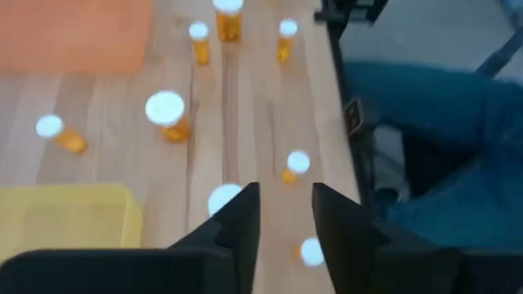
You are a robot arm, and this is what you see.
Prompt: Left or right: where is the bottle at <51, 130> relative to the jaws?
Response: left

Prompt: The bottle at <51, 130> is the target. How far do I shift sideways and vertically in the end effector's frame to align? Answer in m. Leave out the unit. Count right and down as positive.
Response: (-0.248, 0.024)

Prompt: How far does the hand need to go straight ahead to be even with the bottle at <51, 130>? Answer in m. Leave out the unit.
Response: 0.185

